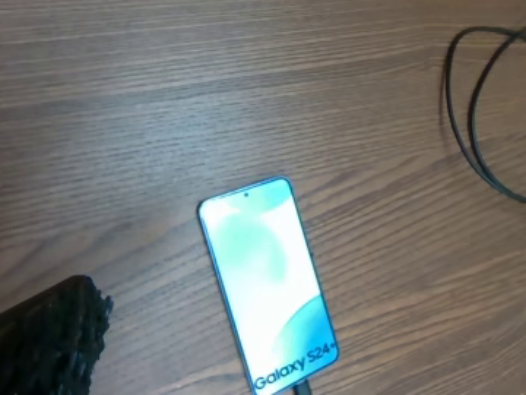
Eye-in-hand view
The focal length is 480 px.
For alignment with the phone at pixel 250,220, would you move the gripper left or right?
left
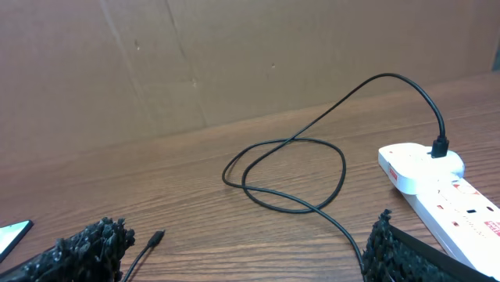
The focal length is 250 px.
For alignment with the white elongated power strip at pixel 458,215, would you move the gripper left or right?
right
